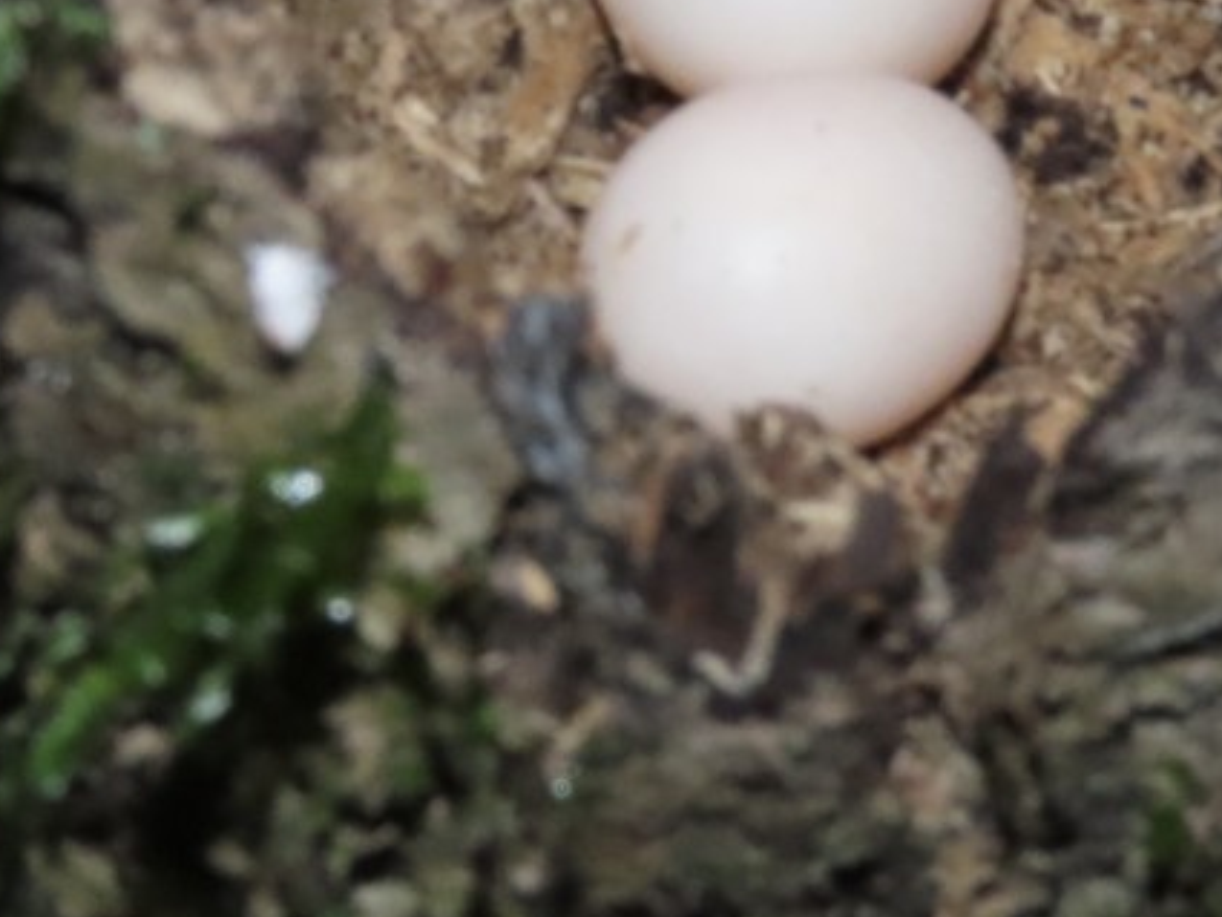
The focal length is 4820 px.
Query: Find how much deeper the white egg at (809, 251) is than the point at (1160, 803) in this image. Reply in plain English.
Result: From the viewpoint, the white egg at (809, 251) is farther than the point at (1160, 803) by approximately 2.1 inches.
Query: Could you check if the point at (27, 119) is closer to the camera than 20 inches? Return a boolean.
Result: true
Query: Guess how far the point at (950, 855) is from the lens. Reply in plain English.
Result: The camera is separated from the point at (950, 855) by 10.6 inches.
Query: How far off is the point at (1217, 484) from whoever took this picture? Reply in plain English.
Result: Seen from the camera, the point at (1217, 484) lies at a depth of 10.6 inches.
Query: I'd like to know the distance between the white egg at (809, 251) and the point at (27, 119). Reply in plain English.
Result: distance from the white egg at (809, 251) to the point at (27, 119) is roughly 3.0 inches
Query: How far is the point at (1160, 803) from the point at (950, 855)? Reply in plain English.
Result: As the crow flies, the point at (1160, 803) to the point at (950, 855) is 0.5 inches.
